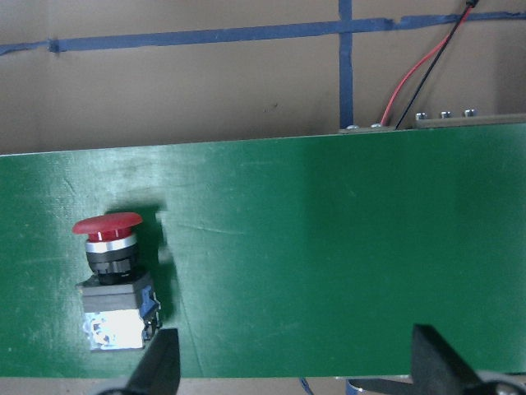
Would you say the red-capped button is left or right of the gripper? Answer in JSON.
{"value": "left"}

Please report the distance between the lens and the red-capped button. Answer in m. Answer in JSON.
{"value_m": 0.227}

